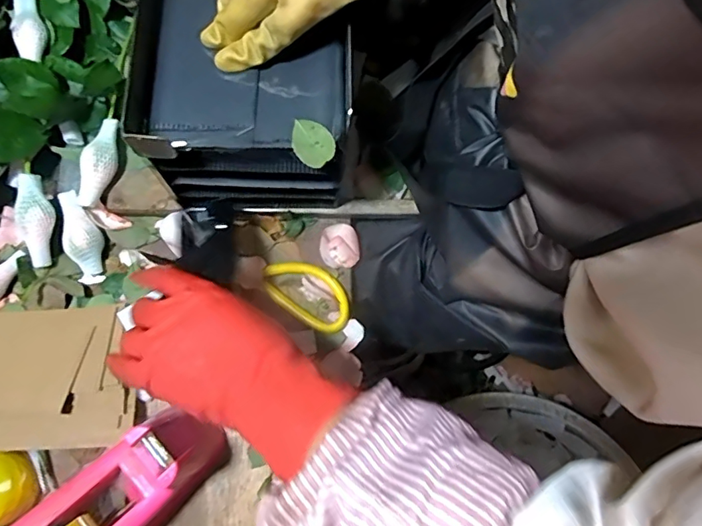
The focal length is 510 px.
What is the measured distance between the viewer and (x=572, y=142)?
22.3 cm

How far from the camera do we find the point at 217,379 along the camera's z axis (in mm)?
331

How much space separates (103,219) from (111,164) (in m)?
0.055

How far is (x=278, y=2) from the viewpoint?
337mm

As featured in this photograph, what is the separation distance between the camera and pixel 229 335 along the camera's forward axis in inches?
13.56

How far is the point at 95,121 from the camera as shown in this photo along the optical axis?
1.571ft

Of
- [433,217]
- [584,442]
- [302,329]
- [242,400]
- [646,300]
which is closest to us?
[646,300]

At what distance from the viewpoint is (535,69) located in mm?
205

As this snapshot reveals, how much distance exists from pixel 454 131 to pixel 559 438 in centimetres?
69.8

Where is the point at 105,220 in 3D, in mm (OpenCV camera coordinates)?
(-236, -42, 491)

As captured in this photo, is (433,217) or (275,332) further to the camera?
(433,217)

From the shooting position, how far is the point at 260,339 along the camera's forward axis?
0.344 metres

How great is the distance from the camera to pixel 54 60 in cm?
46.8

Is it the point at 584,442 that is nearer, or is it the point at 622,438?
the point at 584,442

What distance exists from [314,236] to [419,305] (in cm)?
12.3

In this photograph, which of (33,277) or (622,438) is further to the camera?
(622,438)

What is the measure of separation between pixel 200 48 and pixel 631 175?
0.322 metres

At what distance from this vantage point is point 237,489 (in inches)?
18.05

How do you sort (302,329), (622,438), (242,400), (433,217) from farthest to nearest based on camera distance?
(622,438), (302,329), (433,217), (242,400)

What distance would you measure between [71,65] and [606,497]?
53.1cm

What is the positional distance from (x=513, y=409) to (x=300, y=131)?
0.725 m

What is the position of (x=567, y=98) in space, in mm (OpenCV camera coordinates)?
(88, -67, 204)

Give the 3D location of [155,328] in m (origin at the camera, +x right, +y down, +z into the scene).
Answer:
(-0.133, 0.044, 0.353)
